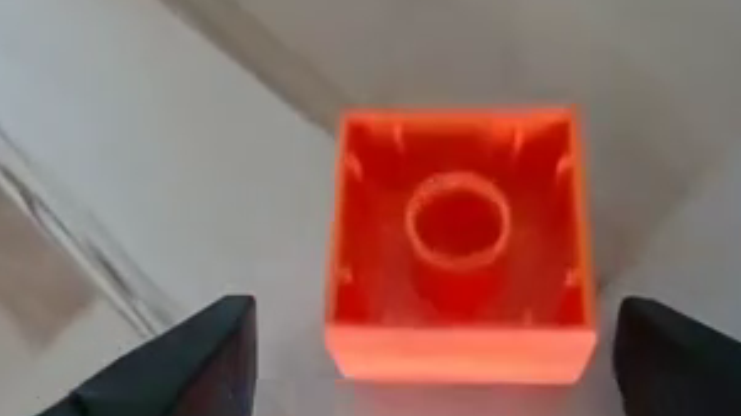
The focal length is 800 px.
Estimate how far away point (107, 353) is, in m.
0.116
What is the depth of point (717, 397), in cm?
8.1
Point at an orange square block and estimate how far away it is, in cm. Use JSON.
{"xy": [459, 281], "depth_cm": 9.3}
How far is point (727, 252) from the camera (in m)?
0.113
